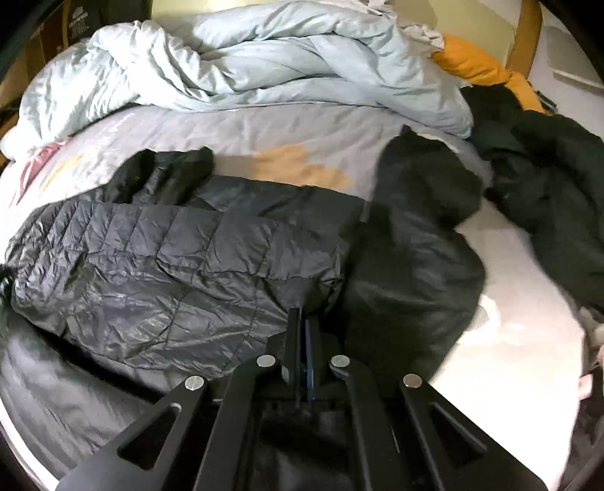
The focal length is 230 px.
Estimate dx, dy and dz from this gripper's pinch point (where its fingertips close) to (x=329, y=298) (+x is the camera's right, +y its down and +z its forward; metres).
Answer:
(0.016, -0.010, 0.010)

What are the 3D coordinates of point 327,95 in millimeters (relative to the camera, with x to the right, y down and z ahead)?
(59, -357, 428)

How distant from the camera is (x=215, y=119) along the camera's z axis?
37.8 cm

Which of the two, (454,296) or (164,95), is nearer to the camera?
(454,296)

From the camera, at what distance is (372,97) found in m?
0.42

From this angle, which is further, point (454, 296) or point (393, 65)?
point (393, 65)

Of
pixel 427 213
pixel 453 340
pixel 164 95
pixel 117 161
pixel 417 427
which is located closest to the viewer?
pixel 417 427

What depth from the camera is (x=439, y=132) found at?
0.43 metres

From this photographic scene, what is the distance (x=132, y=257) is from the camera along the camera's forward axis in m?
0.17

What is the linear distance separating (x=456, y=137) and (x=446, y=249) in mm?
506

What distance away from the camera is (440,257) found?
152mm

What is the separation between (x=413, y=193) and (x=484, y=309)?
148 mm

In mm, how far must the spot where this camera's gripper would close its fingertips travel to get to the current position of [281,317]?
16

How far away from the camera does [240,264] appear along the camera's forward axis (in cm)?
15.4

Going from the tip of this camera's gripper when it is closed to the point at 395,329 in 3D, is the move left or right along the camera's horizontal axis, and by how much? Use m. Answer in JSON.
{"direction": "right", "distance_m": 0.058}

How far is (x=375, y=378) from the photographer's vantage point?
0.216 ft

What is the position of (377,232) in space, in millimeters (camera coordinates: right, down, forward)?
(62, -18, 182)

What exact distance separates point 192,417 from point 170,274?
5.25 inches

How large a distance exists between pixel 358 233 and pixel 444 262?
71mm

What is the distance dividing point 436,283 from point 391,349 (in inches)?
2.22

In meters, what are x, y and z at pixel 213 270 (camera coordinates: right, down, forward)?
(-0.061, 0.010, 0.154)

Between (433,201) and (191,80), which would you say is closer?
(433,201)

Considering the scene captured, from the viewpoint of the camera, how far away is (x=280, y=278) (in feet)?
0.49

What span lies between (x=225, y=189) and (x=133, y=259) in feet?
0.38

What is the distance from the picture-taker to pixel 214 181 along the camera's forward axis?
0.23 m

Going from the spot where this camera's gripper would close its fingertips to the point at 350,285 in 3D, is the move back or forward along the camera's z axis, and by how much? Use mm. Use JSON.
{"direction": "forward", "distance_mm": 20}

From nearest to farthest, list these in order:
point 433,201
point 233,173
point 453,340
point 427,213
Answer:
point 453,340 → point 427,213 → point 433,201 → point 233,173
